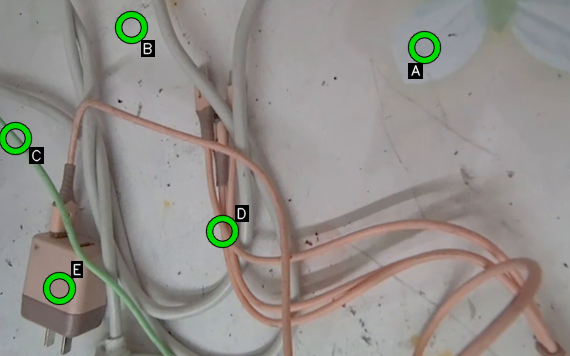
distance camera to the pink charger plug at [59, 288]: 260 mm.
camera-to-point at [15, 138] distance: 282 mm.
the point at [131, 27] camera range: 267 mm.
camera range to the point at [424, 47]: 212 mm.
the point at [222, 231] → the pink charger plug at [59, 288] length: 98 mm.
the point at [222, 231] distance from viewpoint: 239 mm.
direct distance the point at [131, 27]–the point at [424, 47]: 160 mm.
